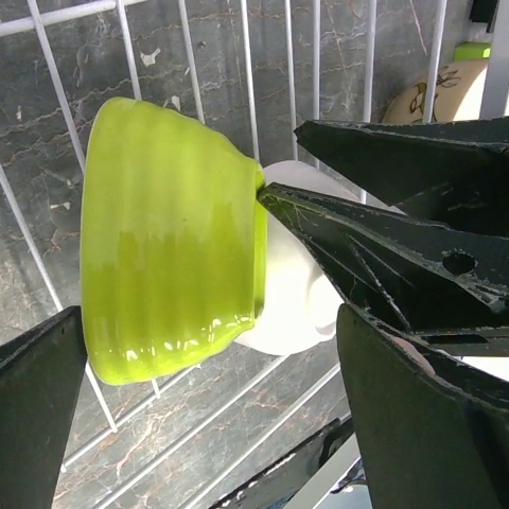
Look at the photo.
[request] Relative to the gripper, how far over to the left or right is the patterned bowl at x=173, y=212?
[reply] 1.1 cm left
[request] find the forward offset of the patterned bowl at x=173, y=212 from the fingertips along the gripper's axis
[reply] 1.9 cm
